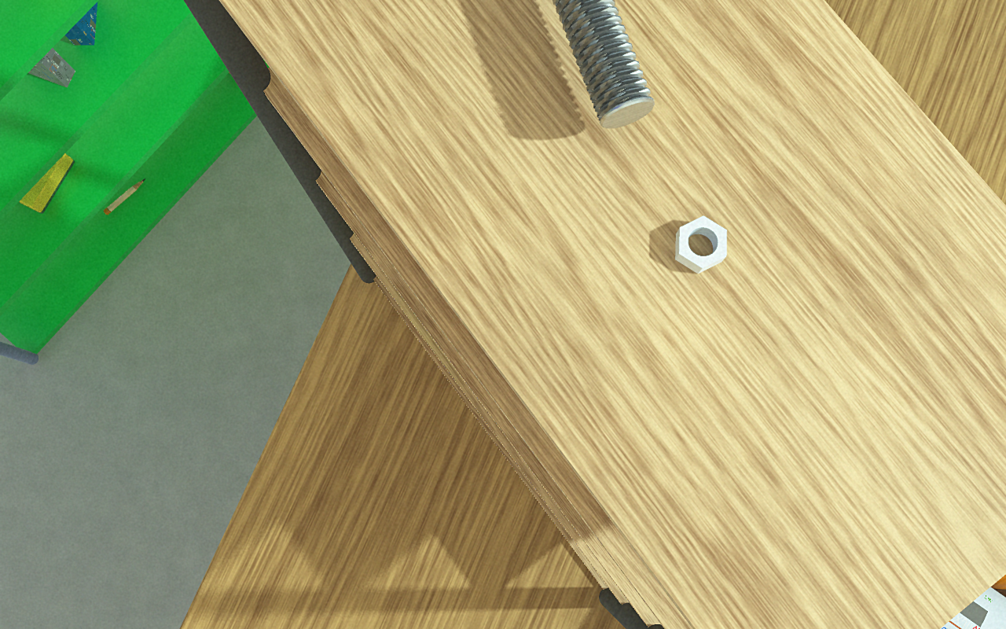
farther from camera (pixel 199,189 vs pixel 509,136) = pixel 199,189
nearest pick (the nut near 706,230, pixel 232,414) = nut near 706,230
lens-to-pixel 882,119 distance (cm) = 35.7
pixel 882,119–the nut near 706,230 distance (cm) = 7.9
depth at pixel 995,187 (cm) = 95.3
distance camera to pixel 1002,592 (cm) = 87.8
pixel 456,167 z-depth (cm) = 35.4
